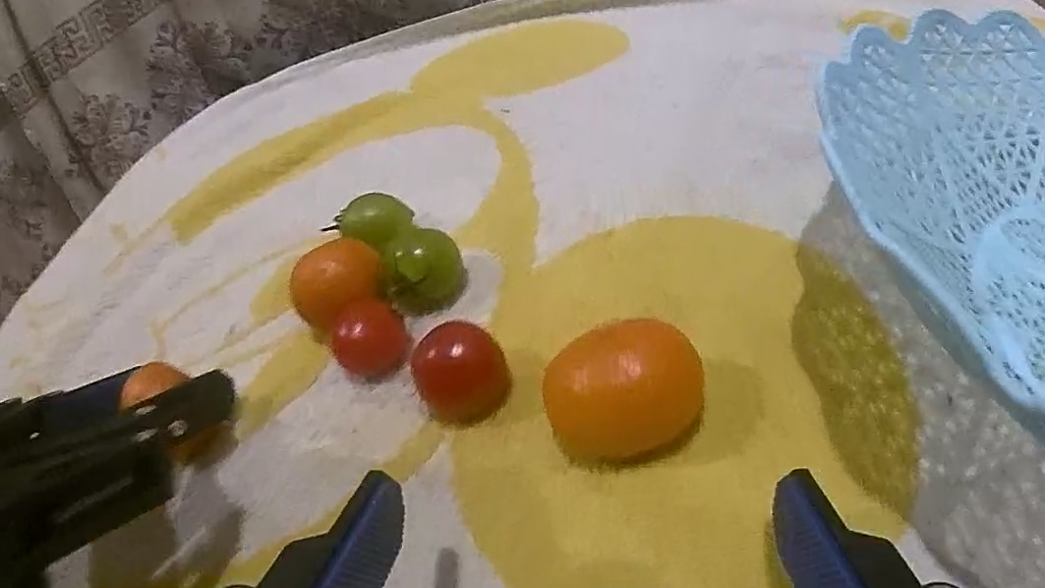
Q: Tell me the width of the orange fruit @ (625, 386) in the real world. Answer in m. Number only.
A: 0.04
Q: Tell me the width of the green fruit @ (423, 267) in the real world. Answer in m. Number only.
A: 0.03
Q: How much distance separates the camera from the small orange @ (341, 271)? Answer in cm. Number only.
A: 20
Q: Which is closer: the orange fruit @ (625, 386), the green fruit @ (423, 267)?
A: orange fruit
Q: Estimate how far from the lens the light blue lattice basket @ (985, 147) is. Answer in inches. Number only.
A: 7
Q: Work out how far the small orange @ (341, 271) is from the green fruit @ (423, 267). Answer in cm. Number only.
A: 3
